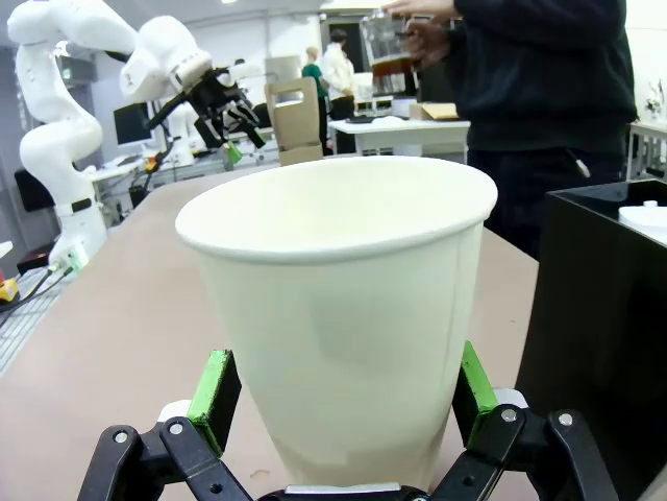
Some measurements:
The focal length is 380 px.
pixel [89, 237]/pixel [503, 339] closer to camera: Pixel [503, 339].
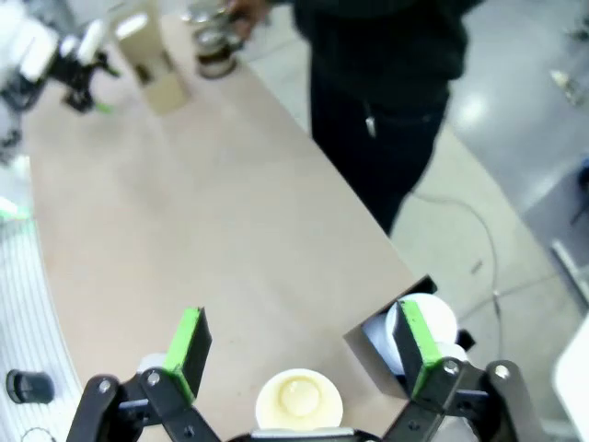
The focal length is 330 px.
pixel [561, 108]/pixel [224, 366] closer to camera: Pixel [224, 366].
